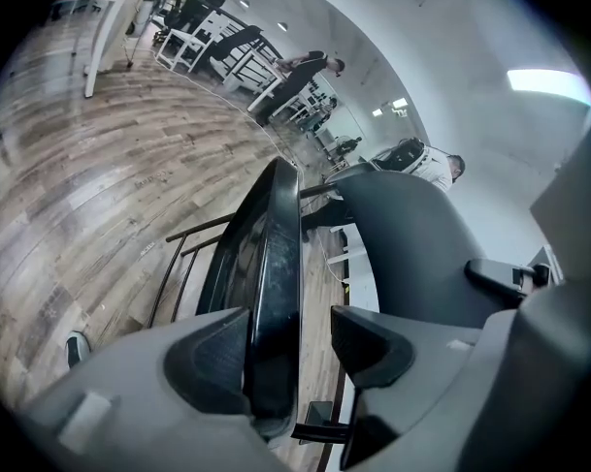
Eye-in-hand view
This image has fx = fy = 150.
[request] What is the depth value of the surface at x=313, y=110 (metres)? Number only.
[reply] 4.019
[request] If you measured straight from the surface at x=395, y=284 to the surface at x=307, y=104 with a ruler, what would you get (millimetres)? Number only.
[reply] 5511
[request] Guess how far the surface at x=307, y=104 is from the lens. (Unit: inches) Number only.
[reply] 145.4
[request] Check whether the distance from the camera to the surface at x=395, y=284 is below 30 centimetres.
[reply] yep
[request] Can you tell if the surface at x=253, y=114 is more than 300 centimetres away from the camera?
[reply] nope
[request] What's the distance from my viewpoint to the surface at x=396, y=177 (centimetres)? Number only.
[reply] 26.6
